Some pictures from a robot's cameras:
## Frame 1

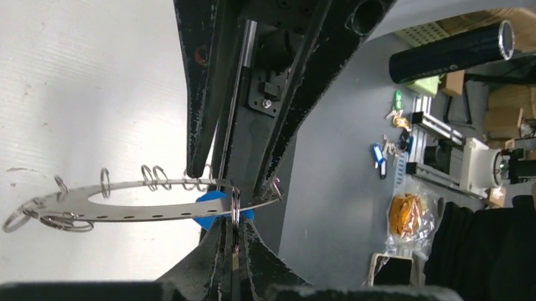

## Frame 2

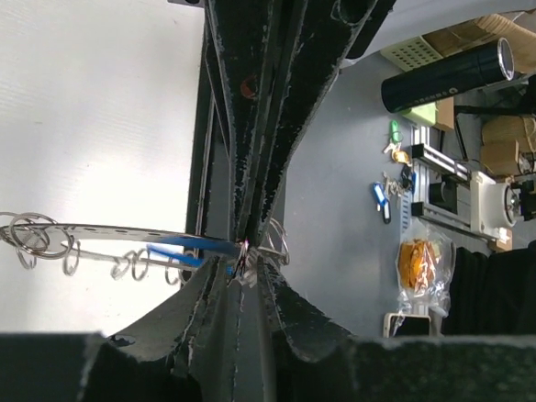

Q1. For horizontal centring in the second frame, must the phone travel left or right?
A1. Left.

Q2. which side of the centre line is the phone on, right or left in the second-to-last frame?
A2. Right.

